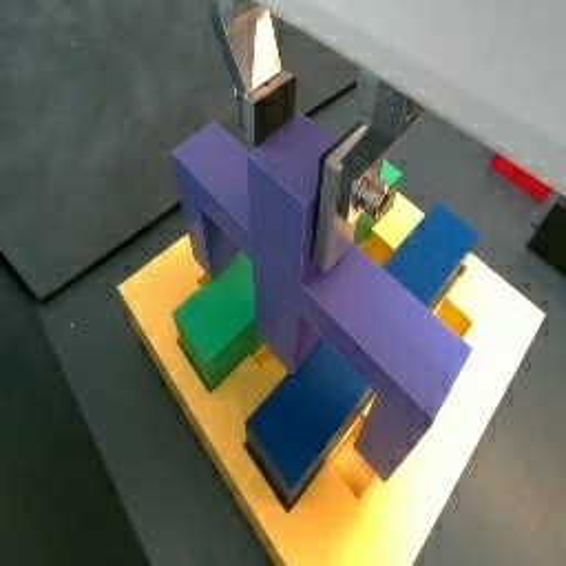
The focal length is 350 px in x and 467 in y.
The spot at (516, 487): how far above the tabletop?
Its height is 0.0 cm.
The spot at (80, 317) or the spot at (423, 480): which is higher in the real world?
The spot at (423, 480) is higher.
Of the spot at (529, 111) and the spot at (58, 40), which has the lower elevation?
It's the spot at (58, 40).
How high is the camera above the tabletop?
The camera is at 26.3 cm.
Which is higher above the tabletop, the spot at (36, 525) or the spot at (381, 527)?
The spot at (36, 525) is higher.
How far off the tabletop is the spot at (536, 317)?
Its height is 5.4 cm.
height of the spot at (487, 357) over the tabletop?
It's 5.4 cm up.
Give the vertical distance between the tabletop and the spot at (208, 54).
It's 7.8 cm up.
